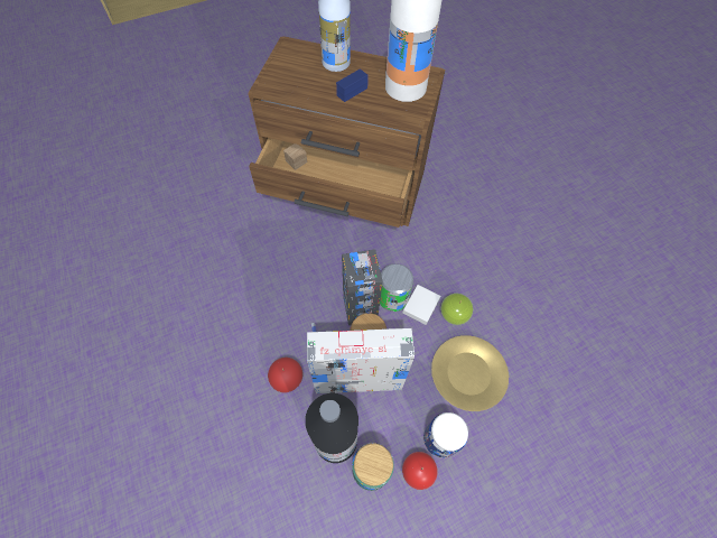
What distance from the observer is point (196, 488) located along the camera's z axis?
3.025ft

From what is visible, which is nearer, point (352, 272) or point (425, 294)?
point (352, 272)

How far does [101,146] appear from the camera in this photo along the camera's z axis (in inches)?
52.73

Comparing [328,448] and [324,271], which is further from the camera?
[324,271]

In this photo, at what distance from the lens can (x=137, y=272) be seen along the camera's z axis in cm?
114.7

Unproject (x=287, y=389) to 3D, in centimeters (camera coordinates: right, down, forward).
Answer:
(-14.9, 25.2, 97.1)

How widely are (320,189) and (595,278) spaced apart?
71.3 cm

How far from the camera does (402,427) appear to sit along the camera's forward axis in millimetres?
982

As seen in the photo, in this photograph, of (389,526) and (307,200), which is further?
(307,200)

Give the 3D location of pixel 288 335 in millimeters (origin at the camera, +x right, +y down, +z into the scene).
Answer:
(-162, 154, 1075)

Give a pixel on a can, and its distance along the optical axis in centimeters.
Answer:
(396, 287), 101.5 centimeters

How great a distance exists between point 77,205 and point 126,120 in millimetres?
317

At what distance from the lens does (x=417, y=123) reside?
93.5 centimetres

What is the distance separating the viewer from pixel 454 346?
105.6 centimetres

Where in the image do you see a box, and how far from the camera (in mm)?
[421,304], 1093 mm

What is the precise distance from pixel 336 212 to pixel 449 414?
48.3 cm

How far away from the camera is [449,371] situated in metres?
1.04

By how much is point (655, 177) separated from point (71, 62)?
1.83 m

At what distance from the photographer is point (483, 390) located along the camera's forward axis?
1017 mm
